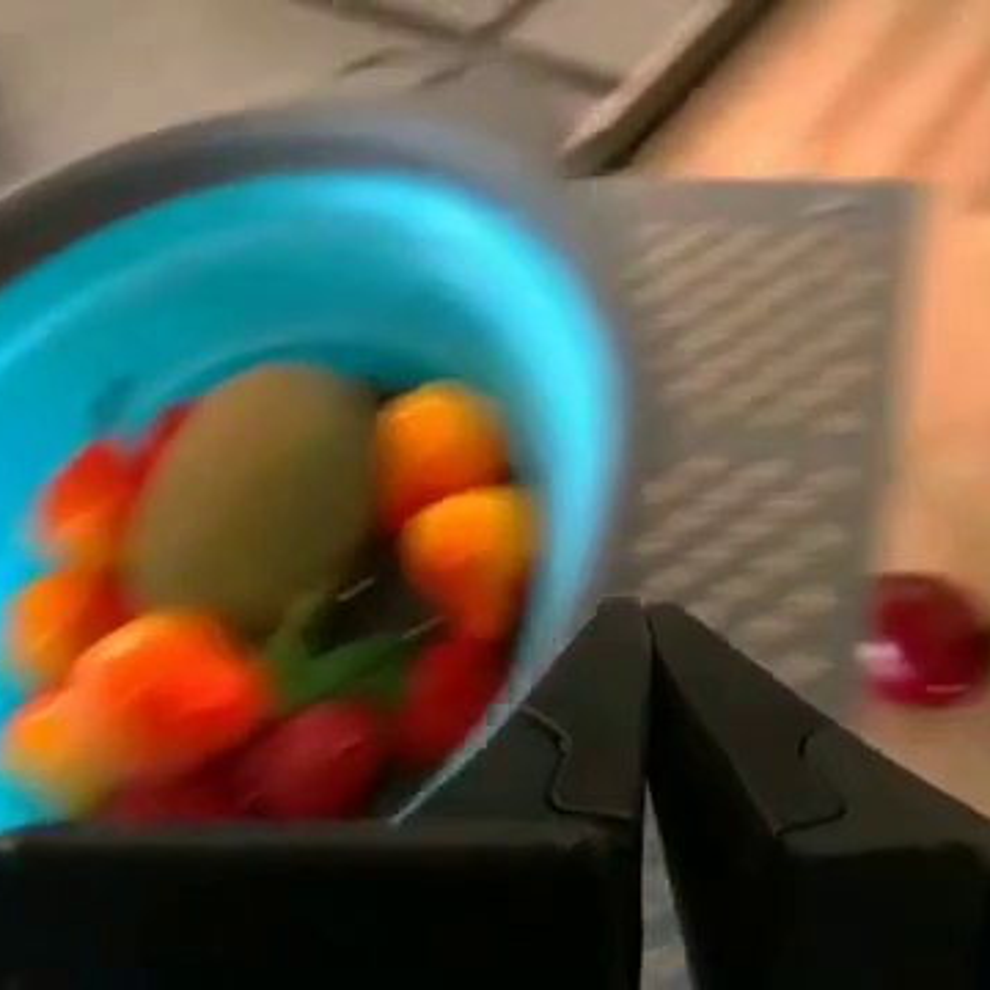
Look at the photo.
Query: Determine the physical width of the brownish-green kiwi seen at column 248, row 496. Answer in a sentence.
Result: The real width of the brownish-green kiwi seen at column 248, row 496 is roughly 5.0 centimetres.
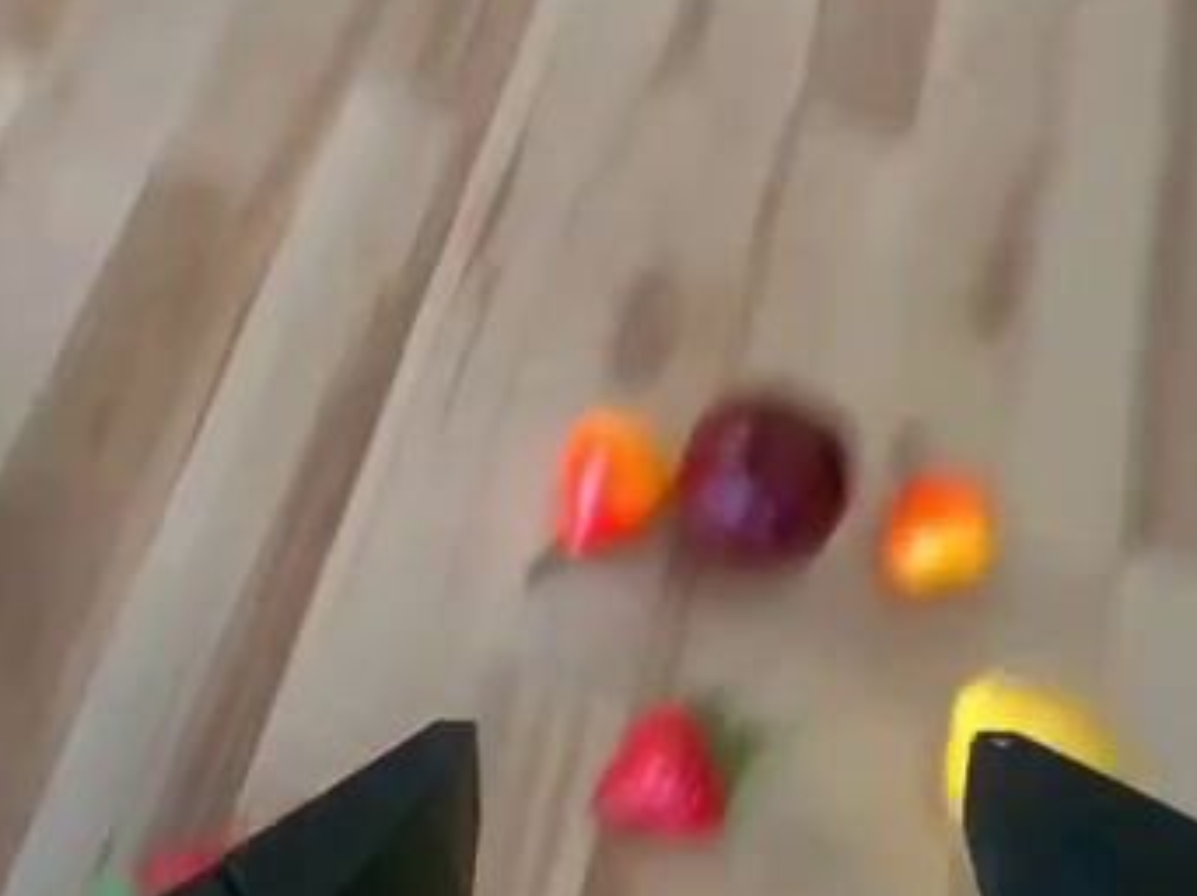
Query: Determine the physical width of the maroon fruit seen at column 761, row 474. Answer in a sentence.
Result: The real width of the maroon fruit seen at column 761, row 474 is roughly 4.4 centimetres.
